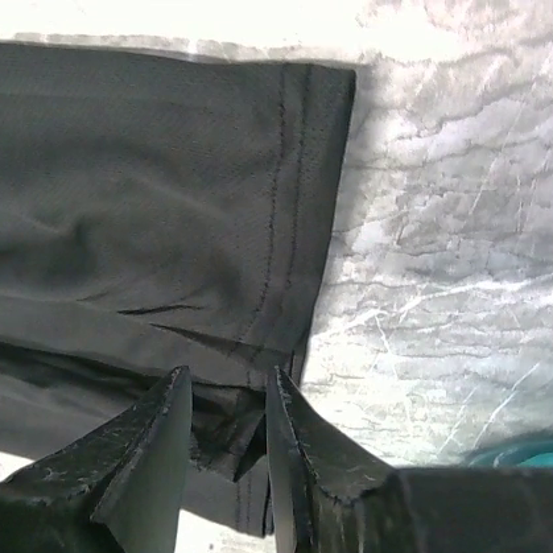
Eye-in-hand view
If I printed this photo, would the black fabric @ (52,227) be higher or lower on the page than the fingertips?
higher

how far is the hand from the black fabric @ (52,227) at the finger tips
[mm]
97

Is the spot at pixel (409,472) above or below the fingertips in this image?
below

